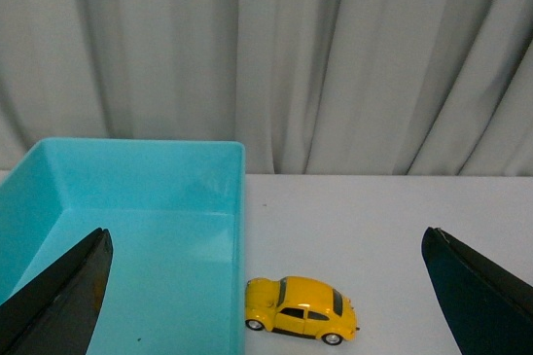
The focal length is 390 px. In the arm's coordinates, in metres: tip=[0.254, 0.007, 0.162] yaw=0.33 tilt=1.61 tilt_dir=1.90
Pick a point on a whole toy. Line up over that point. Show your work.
Whole toy: pixel (300, 308)
Where the gripper would land: below the image
Gap right in the image ≈ 0.059 m
Gap up in the image ≈ 0.152 m
Image right, in the arm's axes = (cos(yaw), sin(yaw)) = (cos(0.33), sin(0.33)) = (0.946, 0.324)
Image up, in the arm's axes = (-sin(yaw), cos(yaw)) = (-0.324, 0.946)
Move = gap right × image right + gap up × image up = 0.059 × (0.946, 0.324) + 0.152 × (-0.324, 0.946) = (0.007, 0.163) m
Target = tip + move = (0.254, 0.007) + (0.007, 0.163) = (0.261, 0.170) m
Length of the move = √(0.007² + 0.163²) = 0.163 m
Lined up before the move (within 0.02 m)? 0.163 ≥ 0.02, so no
